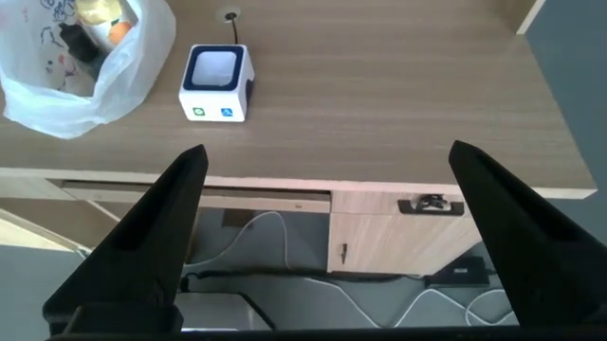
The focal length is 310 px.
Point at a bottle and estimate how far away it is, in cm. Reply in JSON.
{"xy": [82, 50], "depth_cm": 44.0}
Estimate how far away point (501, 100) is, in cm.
51.9
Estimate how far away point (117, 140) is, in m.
0.490
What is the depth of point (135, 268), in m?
0.071
